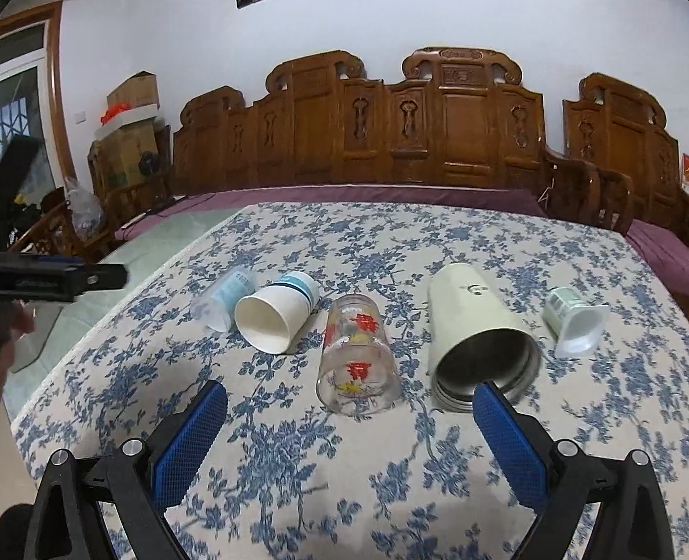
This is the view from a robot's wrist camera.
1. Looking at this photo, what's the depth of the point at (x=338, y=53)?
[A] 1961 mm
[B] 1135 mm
[B] 1135 mm
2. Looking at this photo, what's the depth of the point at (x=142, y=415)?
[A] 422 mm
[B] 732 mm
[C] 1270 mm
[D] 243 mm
[D] 243 mm
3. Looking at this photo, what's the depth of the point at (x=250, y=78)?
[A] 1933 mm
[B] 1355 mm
[B] 1355 mm
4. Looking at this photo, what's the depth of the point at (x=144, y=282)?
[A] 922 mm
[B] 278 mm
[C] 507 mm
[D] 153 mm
[C] 507 mm
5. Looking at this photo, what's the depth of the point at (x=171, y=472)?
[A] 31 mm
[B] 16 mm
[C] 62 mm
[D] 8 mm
[C] 62 mm
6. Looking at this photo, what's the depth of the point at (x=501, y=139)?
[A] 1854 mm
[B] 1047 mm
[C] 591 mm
[B] 1047 mm
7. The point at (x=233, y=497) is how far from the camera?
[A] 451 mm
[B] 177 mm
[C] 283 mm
[B] 177 mm
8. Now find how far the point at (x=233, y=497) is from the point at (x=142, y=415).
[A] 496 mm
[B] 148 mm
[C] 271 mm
[B] 148 mm
